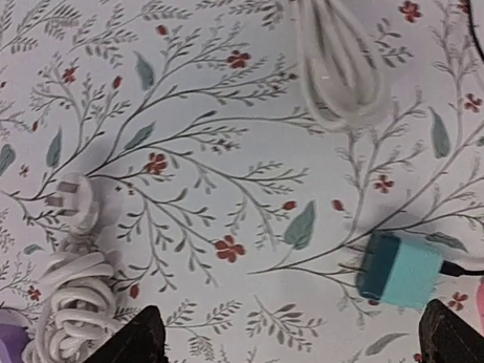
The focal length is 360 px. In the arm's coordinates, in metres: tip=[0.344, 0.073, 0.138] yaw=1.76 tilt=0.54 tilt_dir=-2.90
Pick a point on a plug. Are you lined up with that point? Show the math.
Plug: pixel (398, 274)
Where the gripper would land: (297, 244)
Offset right in the image ≈ 0.060 m
Offset up in the image ≈ -0.017 m
Image right, in the arm's axes = (cos(yaw), sin(yaw)) = (cos(1.76), sin(1.76)) = (-0.188, 0.982)
Image up, in the arm's axes = (-sin(yaw), cos(yaw)) = (-0.982, -0.188)
Move = offset right × image right + offset up × image up = 0.060 × (-0.188, 0.982) + (-0.017) × (-0.982, -0.188) = (0.005, 0.062) m
Target = tip + move = (0.344, 0.073) + (0.005, 0.062) = (0.349, 0.135) m
Distance to move = √(0.005² + 0.062²) = 0.062 m
Lined up (within 0.02 m)? 0.062 ≥ 0.02, so no
